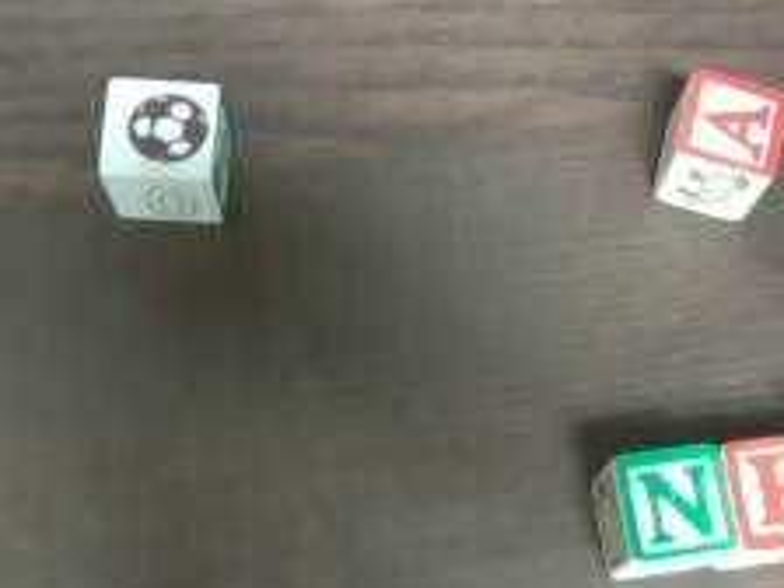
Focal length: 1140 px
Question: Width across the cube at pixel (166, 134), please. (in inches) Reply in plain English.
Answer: A gripper closing on the cube at pixel (166, 134) needs an opening of about 1.3 in.

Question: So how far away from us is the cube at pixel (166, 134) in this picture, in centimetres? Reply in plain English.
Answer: The cube at pixel (166, 134) lies at roughly 30.8 cm from the camera.

